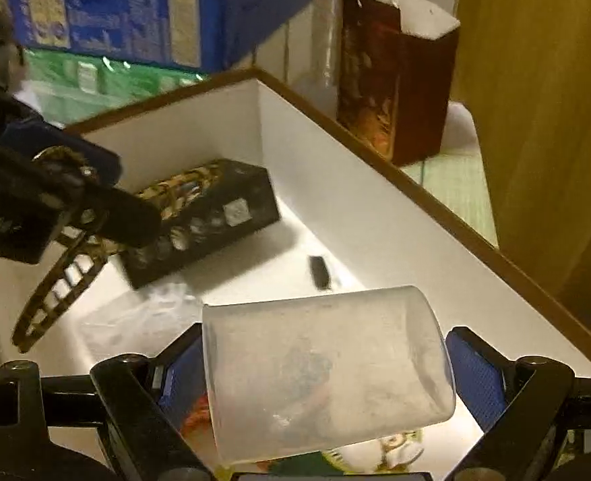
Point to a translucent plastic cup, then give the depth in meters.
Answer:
(326, 382), 0.130 meters

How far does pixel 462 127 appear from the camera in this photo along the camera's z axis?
0.549 metres

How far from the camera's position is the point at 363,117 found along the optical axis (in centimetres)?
48.3

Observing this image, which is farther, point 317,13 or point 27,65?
point 317,13

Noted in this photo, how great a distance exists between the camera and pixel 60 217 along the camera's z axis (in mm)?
126

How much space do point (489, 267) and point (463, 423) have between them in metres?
0.115

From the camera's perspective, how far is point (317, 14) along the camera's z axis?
61.4 cm

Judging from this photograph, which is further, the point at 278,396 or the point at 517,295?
the point at 517,295

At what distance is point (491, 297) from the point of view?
0.264m

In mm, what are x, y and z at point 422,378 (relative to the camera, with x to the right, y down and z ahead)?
(34, 38, 129)

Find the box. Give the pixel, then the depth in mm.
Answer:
(400, 214), 310 mm

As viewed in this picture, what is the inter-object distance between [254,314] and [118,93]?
15.74 inches

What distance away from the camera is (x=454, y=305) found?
0.297m

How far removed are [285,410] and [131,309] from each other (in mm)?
235

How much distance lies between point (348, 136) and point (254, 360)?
225 millimetres

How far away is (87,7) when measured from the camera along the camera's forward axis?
418 mm

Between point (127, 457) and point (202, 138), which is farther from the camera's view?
point (202, 138)

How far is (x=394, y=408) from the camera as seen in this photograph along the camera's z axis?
0.128 metres

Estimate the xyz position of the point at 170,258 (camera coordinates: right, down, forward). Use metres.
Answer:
(-0.088, 0.013, 0.345)
